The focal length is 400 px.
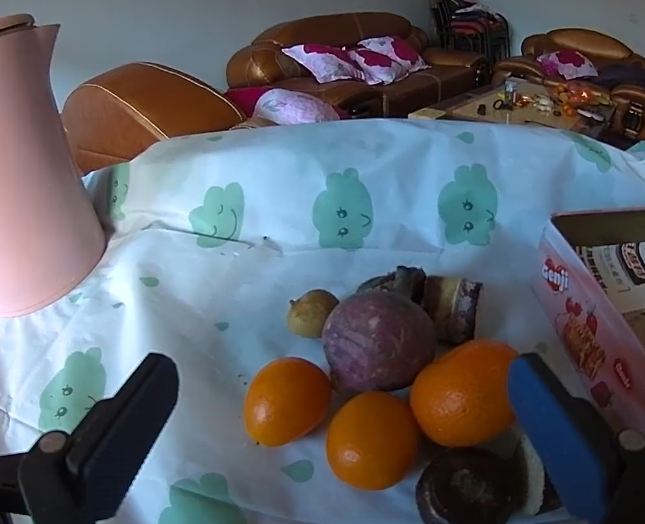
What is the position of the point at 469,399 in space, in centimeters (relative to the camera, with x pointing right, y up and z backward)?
(5.1, -4.9, -12.8)

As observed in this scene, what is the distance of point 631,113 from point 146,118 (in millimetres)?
3296

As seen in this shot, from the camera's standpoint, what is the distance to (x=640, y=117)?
7.361 ft

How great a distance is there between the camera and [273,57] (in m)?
2.242

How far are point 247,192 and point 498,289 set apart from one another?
0.195 meters

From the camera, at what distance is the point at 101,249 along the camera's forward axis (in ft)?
1.012

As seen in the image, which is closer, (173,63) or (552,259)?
(552,259)

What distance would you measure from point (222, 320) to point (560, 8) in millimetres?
4508

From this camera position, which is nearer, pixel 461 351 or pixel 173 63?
pixel 461 351

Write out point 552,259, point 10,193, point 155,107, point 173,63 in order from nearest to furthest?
1. point 552,259
2. point 10,193
3. point 155,107
4. point 173,63

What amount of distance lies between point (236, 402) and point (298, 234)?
14.4cm

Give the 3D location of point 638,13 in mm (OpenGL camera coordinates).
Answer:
(3116, 2437, -2402)

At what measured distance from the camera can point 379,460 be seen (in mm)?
131

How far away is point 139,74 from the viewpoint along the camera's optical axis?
1079 mm

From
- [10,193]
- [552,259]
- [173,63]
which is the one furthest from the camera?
[173,63]

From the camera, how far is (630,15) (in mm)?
2472

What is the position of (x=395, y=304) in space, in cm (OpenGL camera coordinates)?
(3.1, -1.8, -16.5)

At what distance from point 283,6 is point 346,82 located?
1.038 m

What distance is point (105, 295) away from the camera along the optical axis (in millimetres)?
250

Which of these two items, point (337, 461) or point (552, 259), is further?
point (552, 259)

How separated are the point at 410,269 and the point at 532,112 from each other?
181.6 cm

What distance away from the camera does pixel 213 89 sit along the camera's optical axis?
111.4 centimetres

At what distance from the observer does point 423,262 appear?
25.6 cm
